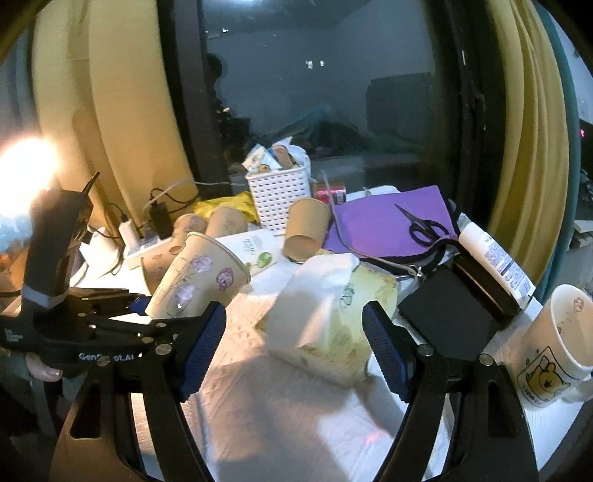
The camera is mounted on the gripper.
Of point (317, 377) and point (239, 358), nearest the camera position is point (317, 377).
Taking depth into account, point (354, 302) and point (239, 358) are 0.130 m apart.
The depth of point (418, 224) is 0.298 m.
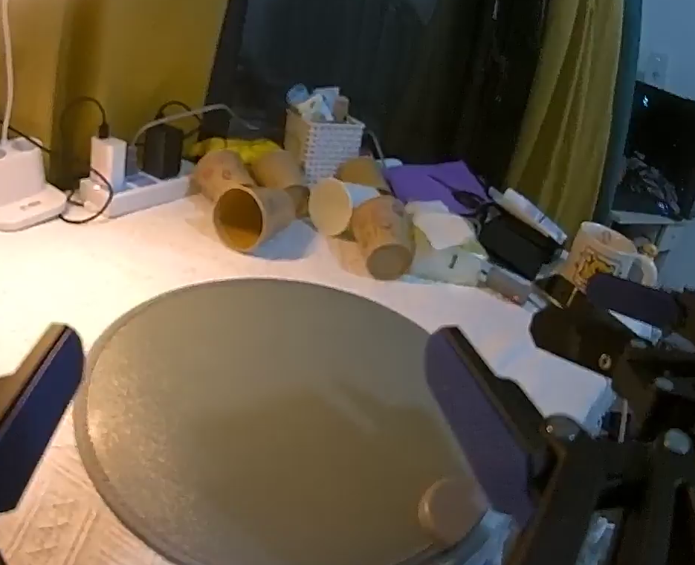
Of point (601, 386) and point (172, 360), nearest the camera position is point (172, 360).
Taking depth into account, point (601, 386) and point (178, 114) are 0.643 m apart.
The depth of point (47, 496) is 0.202 m.
